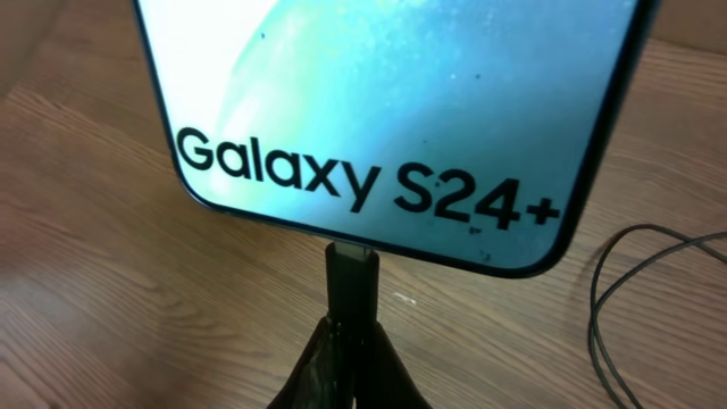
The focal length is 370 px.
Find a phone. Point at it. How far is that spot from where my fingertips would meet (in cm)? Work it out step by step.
Where the fingertips would meet: pixel (359, 338), depth: about 9.5 cm
Phone: pixel (390, 125), depth: about 5.7 cm
Forward = object depth - fingertip depth = 5.7 - 9.5 = -3.8 cm
Right of the fingertips: about 0.5 cm
Down from the fingertips: about -4.7 cm
Distance = sqrt(forward^2 + right^2 + down^2) = sqrt((-3.8)^2 + 0.5^2 + (-4.7)^2) = 6.1 cm
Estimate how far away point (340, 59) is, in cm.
5.4
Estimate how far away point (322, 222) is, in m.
0.07
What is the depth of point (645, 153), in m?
0.41
